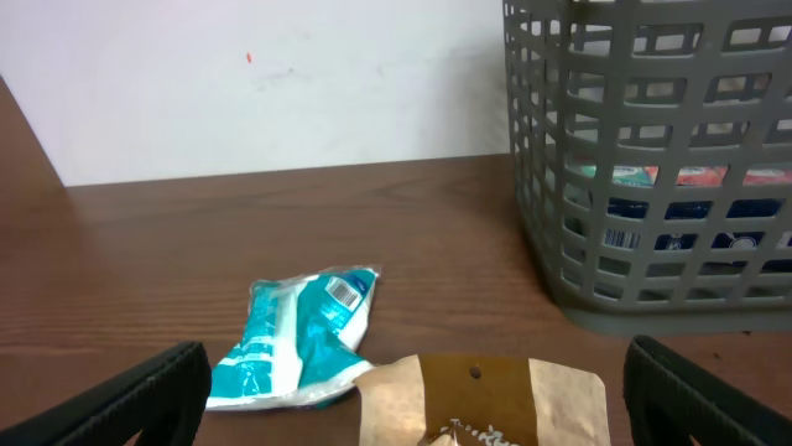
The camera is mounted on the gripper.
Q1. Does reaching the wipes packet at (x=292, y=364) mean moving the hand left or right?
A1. I'm going with left.

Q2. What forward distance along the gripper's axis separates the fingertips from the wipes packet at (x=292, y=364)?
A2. 122 mm from the fingertips.

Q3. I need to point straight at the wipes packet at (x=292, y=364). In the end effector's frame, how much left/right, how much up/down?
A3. Go 68 mm to the left and 124 mm down.

